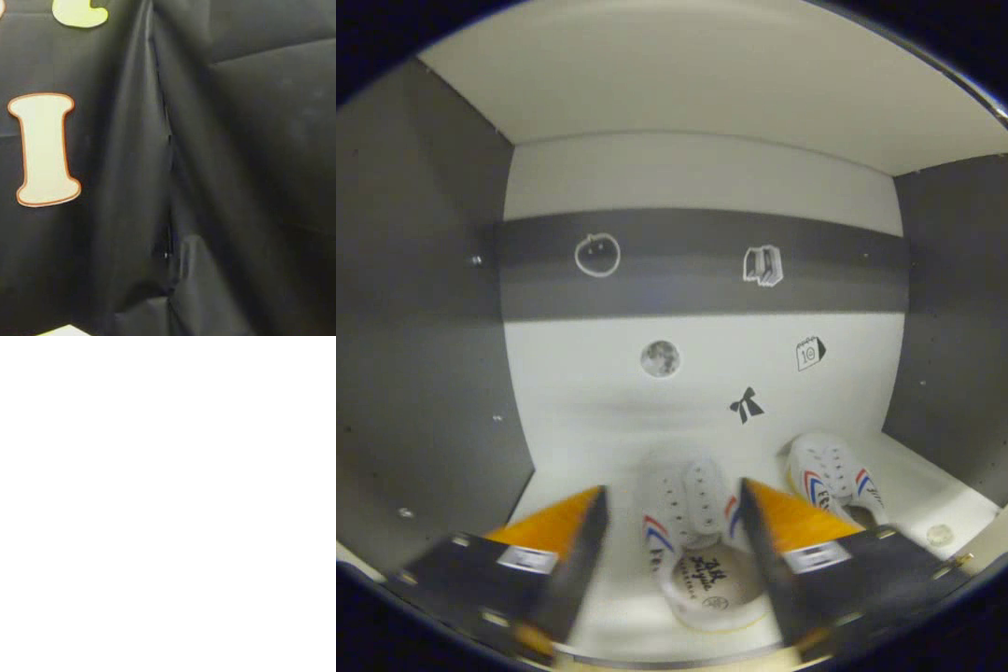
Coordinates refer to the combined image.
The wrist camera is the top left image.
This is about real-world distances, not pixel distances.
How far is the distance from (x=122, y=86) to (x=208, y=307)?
2.286ft

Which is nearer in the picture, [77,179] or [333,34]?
[333,34]

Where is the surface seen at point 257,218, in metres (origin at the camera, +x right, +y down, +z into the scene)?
(0.182, 0.114, 0.677)

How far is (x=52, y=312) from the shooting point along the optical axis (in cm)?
75.8

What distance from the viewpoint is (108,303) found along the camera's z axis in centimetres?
84.1

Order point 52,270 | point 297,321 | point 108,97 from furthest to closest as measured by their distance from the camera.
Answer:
point 108,97 > point 52,270 > point 297,321

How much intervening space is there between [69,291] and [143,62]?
2.350ft

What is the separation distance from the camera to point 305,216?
582 millimetres

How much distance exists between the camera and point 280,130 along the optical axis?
61.0cm

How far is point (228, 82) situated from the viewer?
0.696 meters

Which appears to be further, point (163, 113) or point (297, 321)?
point (163, 113)

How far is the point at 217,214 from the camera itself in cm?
77.1

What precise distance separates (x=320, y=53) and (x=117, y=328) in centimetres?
87.3

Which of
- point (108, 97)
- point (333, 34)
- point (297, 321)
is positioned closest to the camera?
point (333, 34)

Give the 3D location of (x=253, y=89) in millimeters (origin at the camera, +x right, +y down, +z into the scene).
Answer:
(163, -178, 647)

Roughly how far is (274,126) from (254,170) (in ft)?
0.373

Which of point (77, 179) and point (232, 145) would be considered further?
point (77, 179)

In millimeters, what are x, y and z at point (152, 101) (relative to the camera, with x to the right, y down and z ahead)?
(-41, -202, 906)

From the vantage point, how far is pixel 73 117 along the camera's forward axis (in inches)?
33.26

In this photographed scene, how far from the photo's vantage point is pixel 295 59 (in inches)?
22.53

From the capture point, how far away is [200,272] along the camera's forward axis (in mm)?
834

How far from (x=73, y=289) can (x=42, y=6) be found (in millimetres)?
847

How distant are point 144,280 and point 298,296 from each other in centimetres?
41.3
